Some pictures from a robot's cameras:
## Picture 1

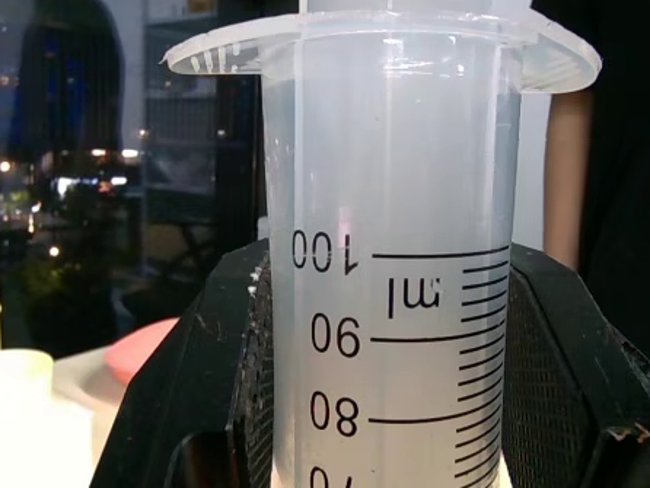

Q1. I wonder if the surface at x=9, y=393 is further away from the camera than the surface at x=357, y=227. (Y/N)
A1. Y.

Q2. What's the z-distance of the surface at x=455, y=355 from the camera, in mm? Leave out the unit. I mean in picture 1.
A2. 73

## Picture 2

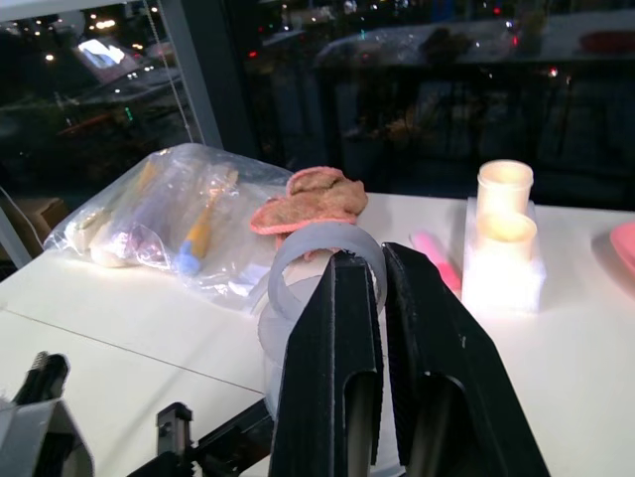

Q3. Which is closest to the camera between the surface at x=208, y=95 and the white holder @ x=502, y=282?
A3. white holder @ x=502, y=282

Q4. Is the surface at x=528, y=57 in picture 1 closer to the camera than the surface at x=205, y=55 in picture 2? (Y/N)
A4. Y.

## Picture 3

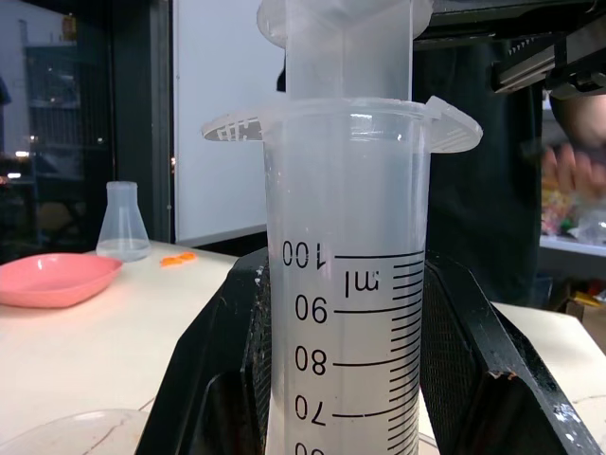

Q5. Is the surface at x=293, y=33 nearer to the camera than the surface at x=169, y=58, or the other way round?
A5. surface at x=293, y=33

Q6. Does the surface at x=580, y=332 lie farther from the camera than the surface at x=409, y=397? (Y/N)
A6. Y.

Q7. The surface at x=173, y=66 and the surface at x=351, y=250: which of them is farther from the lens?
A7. surface at x=173, y=66

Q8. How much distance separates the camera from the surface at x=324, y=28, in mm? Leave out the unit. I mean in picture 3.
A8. 73

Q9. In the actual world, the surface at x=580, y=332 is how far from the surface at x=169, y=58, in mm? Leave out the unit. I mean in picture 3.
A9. 1103

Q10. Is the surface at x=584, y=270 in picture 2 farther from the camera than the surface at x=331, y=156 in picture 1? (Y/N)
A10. Y.

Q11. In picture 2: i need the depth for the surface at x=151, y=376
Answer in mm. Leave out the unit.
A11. 413

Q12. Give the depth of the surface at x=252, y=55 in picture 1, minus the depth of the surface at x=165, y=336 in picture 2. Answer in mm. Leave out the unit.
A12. -380

